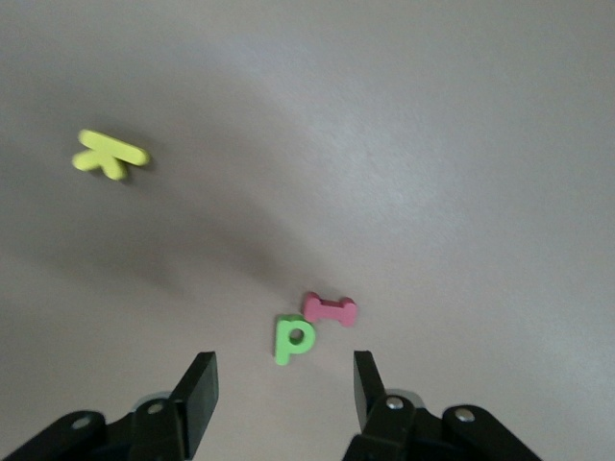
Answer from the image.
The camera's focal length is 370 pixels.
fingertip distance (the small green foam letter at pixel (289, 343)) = 2.9 in
